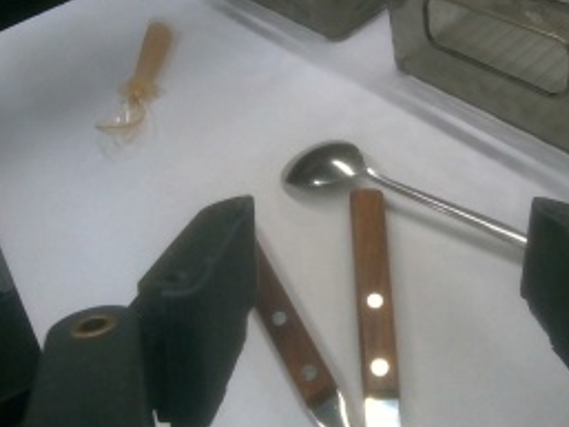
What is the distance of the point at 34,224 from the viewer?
0.956ft

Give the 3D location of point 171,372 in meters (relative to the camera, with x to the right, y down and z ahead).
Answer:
(-0.016, 0.023, 0.072)

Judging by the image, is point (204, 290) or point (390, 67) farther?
point (390, 67)

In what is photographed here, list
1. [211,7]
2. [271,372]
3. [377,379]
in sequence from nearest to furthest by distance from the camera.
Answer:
[377,379] < [271,372] < [211,7]

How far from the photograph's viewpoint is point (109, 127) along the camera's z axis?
33.3cm

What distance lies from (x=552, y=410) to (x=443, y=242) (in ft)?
0.261

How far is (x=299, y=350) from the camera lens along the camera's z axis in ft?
0.618

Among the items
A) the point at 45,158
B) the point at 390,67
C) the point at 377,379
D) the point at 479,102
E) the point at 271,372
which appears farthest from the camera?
the point at 45,158

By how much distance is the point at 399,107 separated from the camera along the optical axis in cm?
27.4

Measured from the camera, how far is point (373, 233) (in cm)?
21.2

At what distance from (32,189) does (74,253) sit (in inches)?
2.78

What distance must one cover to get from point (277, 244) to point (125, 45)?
0.254 metres

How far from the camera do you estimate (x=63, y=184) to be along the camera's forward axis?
1.010 feet

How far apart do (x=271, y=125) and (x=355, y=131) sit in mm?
53

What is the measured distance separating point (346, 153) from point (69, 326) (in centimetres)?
19.2

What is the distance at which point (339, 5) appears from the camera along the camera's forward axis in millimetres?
313

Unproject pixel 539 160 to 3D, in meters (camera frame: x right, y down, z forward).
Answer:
(0.126, -0.026, 0.224)

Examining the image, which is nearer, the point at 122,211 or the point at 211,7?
the point at 122,211

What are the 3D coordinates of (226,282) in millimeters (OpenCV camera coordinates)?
(-9, 11, 81)

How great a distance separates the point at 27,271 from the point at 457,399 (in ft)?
0.727

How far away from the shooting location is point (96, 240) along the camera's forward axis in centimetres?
27.1

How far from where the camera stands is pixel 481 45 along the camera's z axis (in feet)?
0.923

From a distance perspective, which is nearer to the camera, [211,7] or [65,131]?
[65,131]
